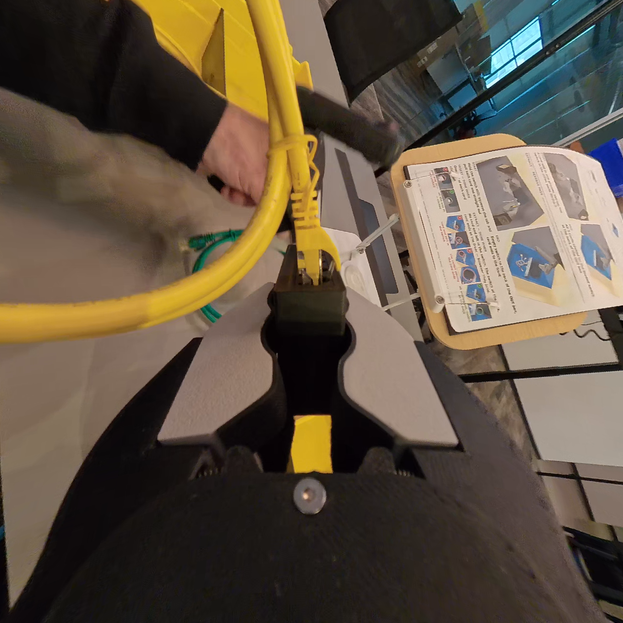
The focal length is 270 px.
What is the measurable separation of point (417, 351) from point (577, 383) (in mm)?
4810

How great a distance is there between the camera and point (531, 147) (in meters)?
0.458

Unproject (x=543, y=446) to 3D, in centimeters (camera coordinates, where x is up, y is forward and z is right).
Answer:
(-189.3, 382.3, 323.0)

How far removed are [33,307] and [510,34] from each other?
22.228ft

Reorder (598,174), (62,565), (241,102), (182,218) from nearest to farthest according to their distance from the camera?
(62,565) → (182,218) → (241,102) → (598,174)

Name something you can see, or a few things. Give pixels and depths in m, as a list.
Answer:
- switch [308,302]: 0.089 m
- board [459,339]: 0.399 m

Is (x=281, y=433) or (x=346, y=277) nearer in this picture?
(x=281, y=433)

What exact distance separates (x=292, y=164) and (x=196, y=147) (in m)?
0.219

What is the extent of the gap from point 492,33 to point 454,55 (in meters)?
0.544

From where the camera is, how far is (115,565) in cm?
4.1

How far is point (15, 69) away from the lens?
0.190m

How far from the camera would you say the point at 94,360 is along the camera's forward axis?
9.47 inches

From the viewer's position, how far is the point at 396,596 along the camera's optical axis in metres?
0.039

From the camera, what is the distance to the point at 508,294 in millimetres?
409

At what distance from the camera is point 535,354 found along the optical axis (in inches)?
143.47

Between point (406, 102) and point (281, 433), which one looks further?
point (406, 102)

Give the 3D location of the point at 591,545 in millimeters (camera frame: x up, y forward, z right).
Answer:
(-1659, 1947, 1976)

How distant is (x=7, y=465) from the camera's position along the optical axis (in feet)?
0.626
